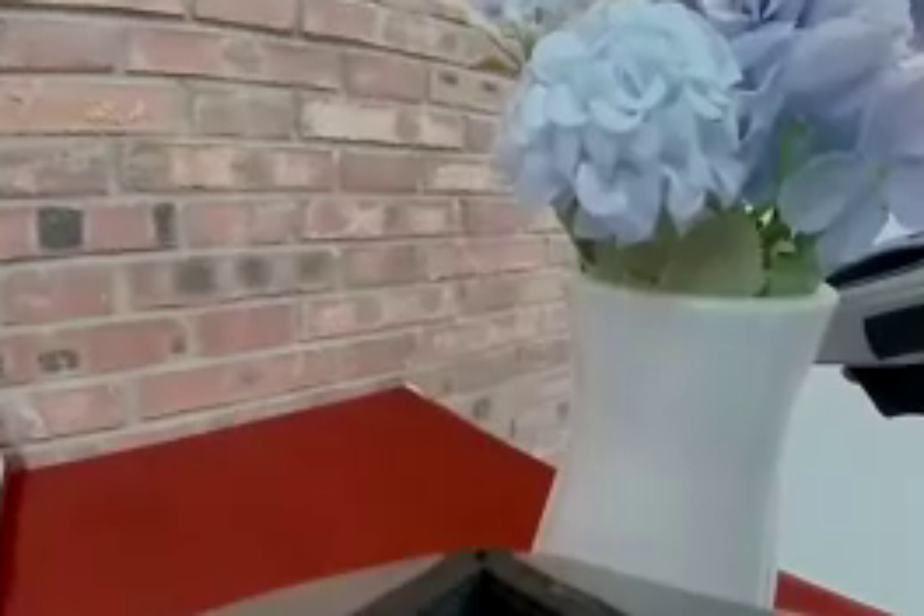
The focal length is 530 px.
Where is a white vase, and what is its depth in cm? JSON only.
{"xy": [687, 386], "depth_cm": 11.6}
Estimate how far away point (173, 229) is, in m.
0.491
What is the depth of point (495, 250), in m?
0.777
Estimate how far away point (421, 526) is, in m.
0.416
